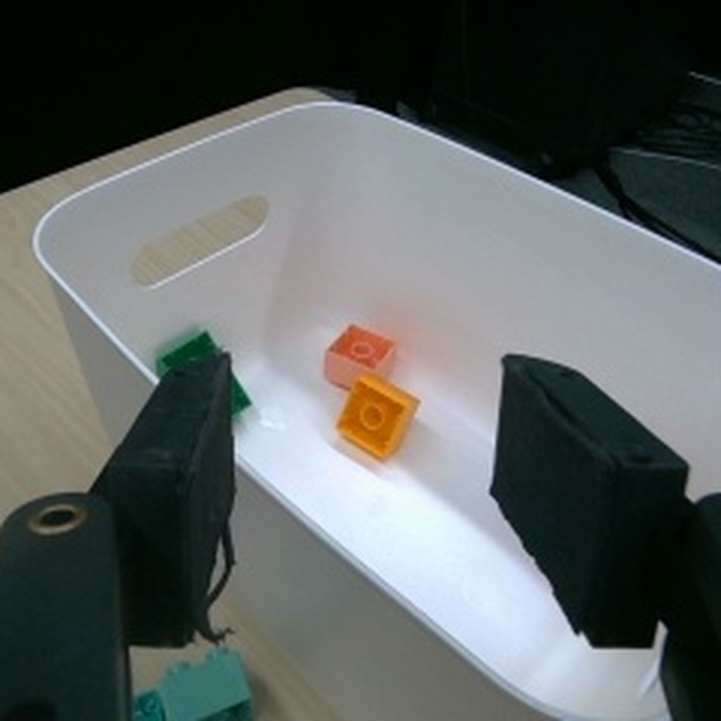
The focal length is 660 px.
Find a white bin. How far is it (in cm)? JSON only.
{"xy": [416, 244], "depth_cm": 33.9}
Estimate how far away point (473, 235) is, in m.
0.312
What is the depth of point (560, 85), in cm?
160.8
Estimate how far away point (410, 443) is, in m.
0.357
